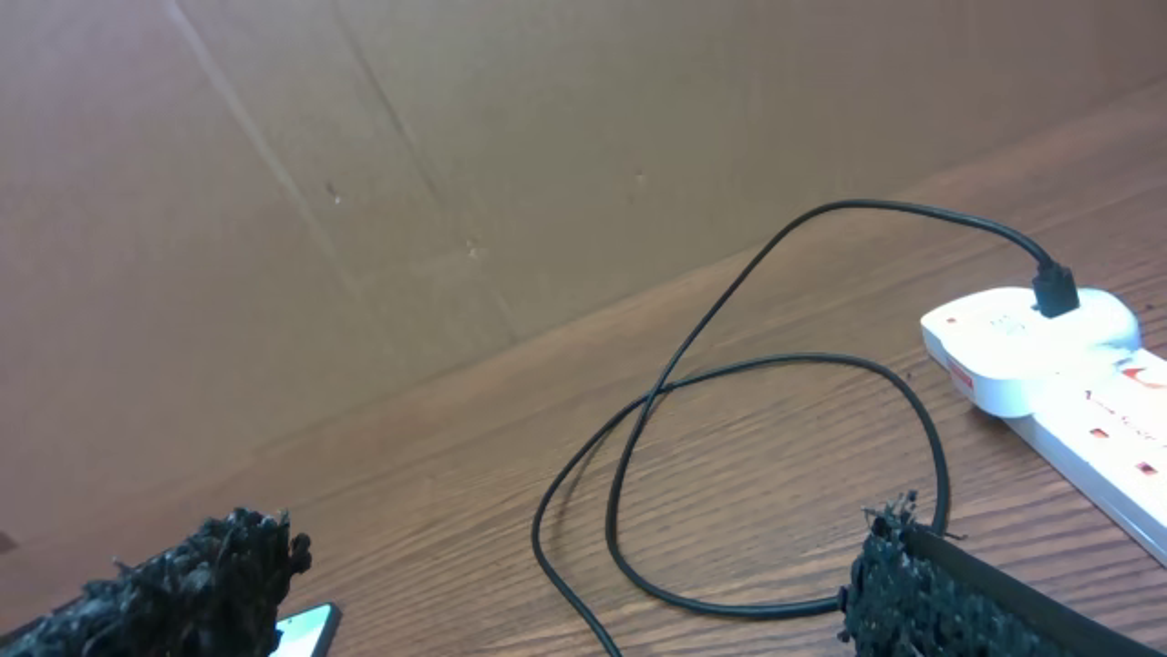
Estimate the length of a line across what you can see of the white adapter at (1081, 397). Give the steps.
Actual span ~ 6.5 cm
Opposite edges: (1037, 450), (1139, 330)
Span in pixels = sqrt((1139 - 1037)**2 + (450 - 330)**2) = 157 px
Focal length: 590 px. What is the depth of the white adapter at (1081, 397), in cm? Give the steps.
Depth = focal length * actual span / span in pixels = 590 * 6.5 / 157 = 24.4 cm
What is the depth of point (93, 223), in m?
0.628
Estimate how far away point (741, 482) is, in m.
0.344
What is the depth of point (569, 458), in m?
0.439
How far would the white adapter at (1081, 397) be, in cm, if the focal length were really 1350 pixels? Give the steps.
Depth = focal length * actual span / span in pixels = 1350 * 6.5 / 157 = 55.9 cm
